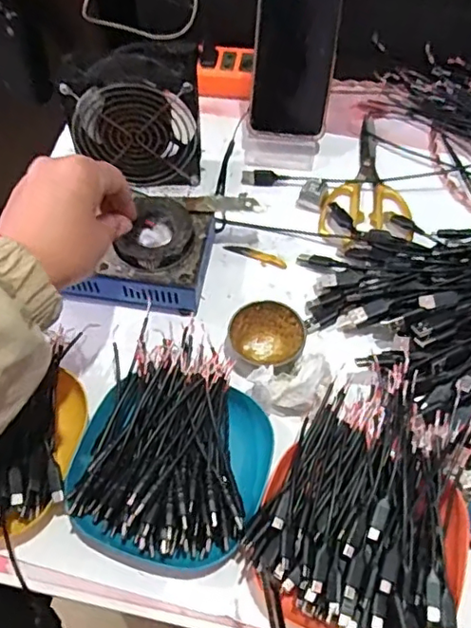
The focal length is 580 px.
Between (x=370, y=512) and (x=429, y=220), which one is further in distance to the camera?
(x=429, y=220)

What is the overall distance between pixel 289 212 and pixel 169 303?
165 mm

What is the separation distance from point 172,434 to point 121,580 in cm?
11.2

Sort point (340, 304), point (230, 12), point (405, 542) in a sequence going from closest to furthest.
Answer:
point (405, 542) → point (340, 304) → point (230, 12)

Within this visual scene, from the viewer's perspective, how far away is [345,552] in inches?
14.13

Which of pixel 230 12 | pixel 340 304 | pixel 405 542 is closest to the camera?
pixel 405 542

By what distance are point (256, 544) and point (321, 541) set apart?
0.138 feet

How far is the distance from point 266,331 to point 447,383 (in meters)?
0.151

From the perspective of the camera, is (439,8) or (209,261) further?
(439,8)

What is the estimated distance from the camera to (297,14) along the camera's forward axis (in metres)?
0.557

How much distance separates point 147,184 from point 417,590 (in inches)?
17.07

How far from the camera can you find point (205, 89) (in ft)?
2.163

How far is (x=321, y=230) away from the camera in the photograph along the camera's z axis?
0.562m

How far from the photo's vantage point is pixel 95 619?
2.705 feet

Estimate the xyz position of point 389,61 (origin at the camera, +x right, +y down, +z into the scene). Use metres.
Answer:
(0.165, -0.270, 0.645)

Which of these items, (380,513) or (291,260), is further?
(291,260)

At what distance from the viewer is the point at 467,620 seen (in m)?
0.387

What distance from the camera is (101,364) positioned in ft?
1.599

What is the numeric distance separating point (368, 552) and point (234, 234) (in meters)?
0.318

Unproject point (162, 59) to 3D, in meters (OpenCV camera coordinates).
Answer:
(-0.064, -0.222, 0.524)

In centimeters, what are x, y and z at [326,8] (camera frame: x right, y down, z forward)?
(8.2, -27.7, 55.1)

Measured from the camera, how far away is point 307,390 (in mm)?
435

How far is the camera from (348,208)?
1.881ft
